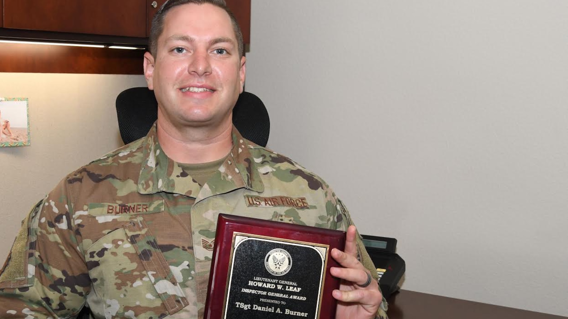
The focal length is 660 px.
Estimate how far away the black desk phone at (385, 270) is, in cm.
204.3
